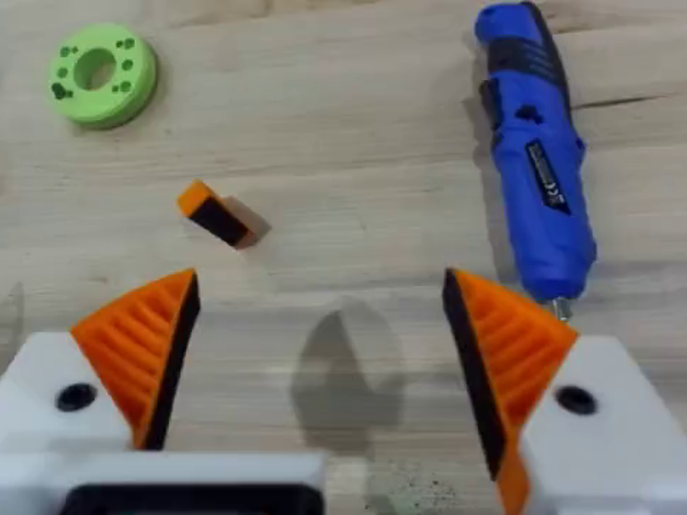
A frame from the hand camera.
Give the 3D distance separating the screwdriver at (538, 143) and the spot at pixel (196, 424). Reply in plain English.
distance from the screwdriver at (538, 143) to the spot at pixel (196, 424) is roughly 29.3 centimeters
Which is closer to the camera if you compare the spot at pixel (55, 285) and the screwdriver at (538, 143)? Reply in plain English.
For the spot at pixel (55, 285) versus the screwdriver at (538, 143), closer to the camera is the screwdriver at (538, 143).
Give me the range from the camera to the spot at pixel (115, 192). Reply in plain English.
The photo places the spot at pixel (115, 192) at a depth of 40.5 centimeters.
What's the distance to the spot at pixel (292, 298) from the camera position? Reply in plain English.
The spot at pixel (292, 298) has a depth from the camera of 37.2 centimeters.
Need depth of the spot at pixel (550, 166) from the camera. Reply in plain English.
The depth of the spot at pixel (550, 166) is 32.4 centimeters.
